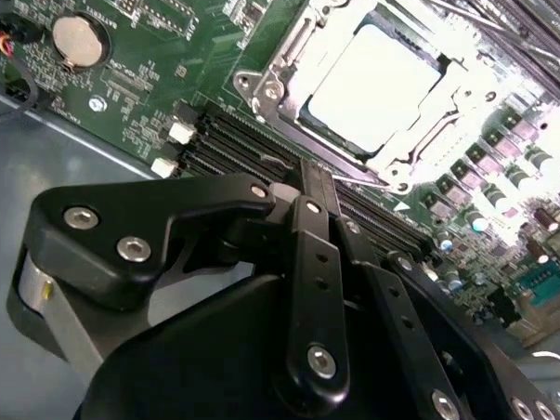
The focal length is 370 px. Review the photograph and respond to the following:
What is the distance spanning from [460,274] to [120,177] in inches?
7.83

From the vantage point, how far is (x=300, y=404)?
6.1cm

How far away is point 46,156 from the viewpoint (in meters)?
0.161

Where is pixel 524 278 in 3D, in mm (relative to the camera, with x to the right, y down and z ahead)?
(147, 41, 219)

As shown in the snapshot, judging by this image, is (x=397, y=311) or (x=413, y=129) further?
(x=413, y=129)

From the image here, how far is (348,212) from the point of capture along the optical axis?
197 millimetres

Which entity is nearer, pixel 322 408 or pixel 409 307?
pixel 322 408

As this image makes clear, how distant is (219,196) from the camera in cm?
10.3

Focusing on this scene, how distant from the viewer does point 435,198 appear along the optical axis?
0.619 feet

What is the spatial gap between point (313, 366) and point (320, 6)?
132mm

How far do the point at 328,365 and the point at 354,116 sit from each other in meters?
0.121

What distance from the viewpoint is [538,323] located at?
0.688ft

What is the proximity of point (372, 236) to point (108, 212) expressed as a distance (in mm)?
155

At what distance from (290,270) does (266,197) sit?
3.3 centimetres

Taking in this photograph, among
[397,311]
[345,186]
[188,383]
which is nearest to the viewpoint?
[188,383]

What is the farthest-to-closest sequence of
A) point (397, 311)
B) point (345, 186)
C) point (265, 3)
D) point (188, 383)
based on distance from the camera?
point (345, 186), point (265, 3), point (397, 311), point (188, 383)

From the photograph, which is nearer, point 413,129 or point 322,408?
point 322,408

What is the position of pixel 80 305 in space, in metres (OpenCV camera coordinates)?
(-0.039, 0.018, 0.071)

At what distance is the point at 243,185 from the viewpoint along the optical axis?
11.4 centimetres

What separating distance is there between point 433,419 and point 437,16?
14.4cm

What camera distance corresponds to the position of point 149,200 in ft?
0.293

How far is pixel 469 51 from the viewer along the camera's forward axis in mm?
151

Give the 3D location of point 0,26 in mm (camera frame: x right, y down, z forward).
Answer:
(-108, -71, 140)
